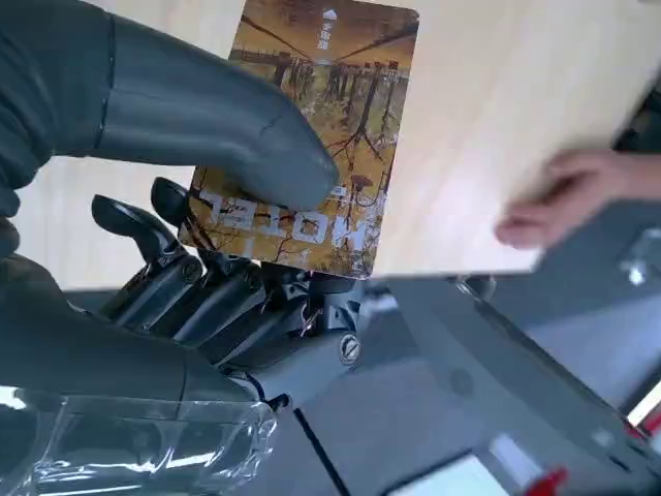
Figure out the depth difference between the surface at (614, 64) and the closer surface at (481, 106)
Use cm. about 6.7 cm
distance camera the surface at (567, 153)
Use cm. about 48.9 cm
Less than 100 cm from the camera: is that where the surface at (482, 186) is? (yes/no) yes
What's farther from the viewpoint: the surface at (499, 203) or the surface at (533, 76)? the surface at (499, 203)
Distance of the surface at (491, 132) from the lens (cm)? about 41.3 cm
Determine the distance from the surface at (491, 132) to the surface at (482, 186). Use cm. about 6.0 cm
